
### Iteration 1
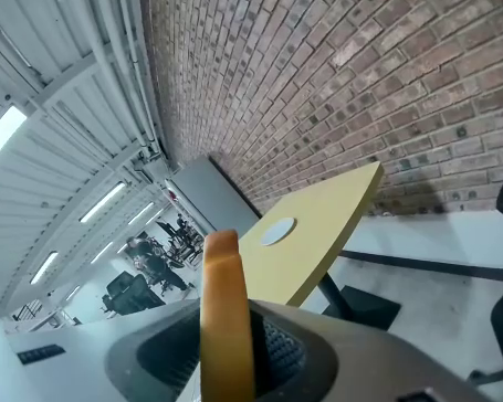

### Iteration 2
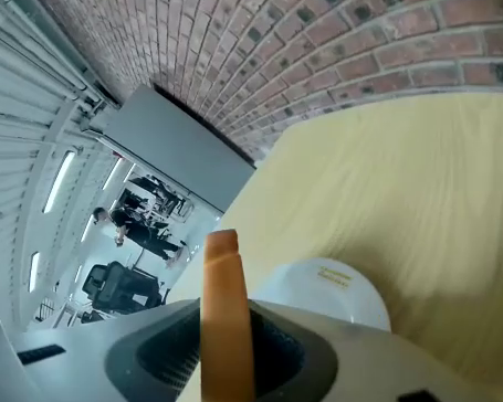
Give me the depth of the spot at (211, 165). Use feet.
I'd estimate 4.7 feet.
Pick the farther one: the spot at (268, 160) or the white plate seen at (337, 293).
The spot at (268, 160) is further.
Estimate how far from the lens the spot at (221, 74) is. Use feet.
Close to 2.3 feet.
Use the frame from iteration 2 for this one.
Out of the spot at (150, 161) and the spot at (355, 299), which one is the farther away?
Looks like the spot at (150, 161).
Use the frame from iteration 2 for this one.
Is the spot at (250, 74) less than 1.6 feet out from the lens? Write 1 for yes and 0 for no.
0
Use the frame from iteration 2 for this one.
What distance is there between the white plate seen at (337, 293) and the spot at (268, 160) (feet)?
1.2 feet
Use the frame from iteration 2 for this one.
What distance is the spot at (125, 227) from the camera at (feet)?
The camera is 7.8 feet from the spot at (125, 227).
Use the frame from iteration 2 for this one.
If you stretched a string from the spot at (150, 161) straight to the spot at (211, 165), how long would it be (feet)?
About 1.7 feet.
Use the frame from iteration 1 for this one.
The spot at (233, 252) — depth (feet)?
It's about 0.4 feet away.
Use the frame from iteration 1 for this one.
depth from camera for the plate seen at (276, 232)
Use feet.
The plate seen at (276, 232) sits about 2.0 feet away.
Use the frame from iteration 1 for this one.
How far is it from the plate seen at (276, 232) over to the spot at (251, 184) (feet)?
I get 4.0 feet.
